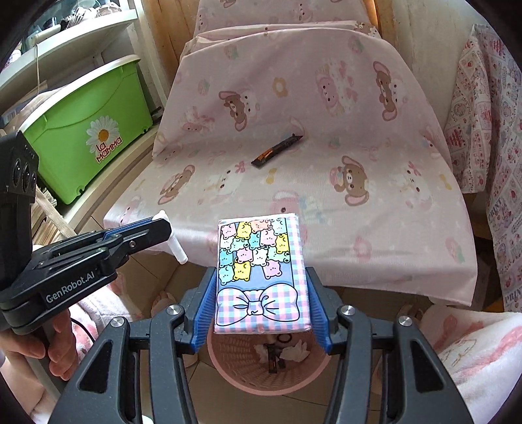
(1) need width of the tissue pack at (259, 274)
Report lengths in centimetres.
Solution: 5.0 centimetres
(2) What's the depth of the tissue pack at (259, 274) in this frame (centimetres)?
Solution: 10.6 centimetres
